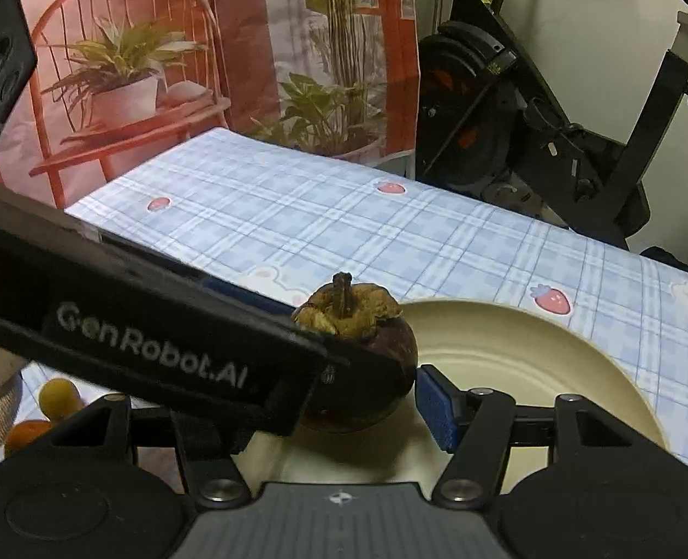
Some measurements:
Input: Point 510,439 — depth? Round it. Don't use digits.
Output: eight centimetres
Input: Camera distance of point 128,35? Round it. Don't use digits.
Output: sixty centimetres
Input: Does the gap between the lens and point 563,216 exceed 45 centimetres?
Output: yes
